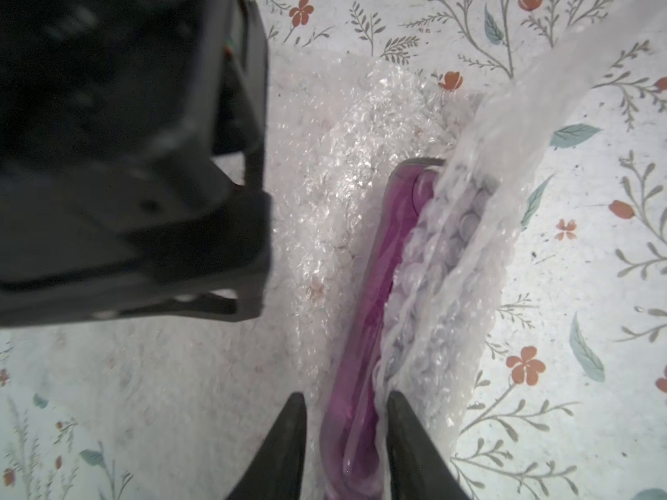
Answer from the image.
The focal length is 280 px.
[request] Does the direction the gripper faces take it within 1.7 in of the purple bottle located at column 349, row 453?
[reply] Yep.
